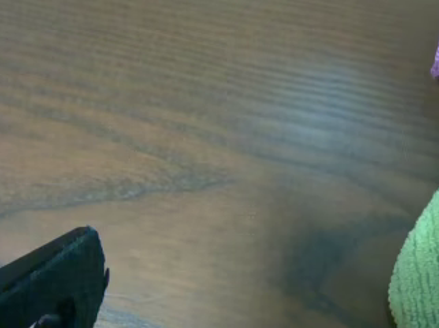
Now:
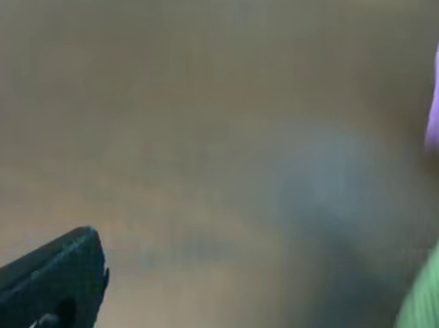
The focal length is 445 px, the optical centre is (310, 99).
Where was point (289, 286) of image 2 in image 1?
[285, 217]
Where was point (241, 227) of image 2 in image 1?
[235, 158]
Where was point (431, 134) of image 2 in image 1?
[438, 67]
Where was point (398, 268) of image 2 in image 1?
[399, 202]
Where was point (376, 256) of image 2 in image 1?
[376, 189]
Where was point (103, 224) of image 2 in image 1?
[89, 152]
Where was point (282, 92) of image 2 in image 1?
[280, 21]
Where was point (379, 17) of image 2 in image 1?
out of view
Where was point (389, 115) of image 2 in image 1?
[393, 47]
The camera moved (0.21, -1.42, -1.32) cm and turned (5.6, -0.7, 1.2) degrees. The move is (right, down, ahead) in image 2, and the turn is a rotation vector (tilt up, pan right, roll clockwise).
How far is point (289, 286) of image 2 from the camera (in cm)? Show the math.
Same point in image 1: (285, 217)
Lens distortion: small
Corrected for the turn = (285, 217) rotated by (-5.6, 0.7, -1.2) degrees = (293, 265)
Parallax in y = 265 - 286 = -21 px
Pixels from centre = 265 - 99 = 166 px
Depth = (focal length * move down - pixels from centre * move ahead) / parallax = (445 * (-1.42) - 166 * (-1.32)) / (-21) = (-631.9 - (-219.12)) / (-21) = -412.78 / (-21) = 19.7 cm
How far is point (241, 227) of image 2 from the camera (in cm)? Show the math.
Same point in image 1: (235, 158)
Lens distortion: small
Corrected for the turn = (235, 158) rotated by (-5.6, 0.7, -1.2) degrees = (241, 204)
Parallax in y = 204 - 227 = -23 px
Pixels from centre = 204 - 99 = 105 px
Depth = (focal length * move down - pixels from centre * move ahead) / parallax = (445 * (-1.42) - 105 * (-1.32)) / (-23) = (-631.9 - (-138.6)) / (-23) = -493.3 / (-23) = 21.4 cm
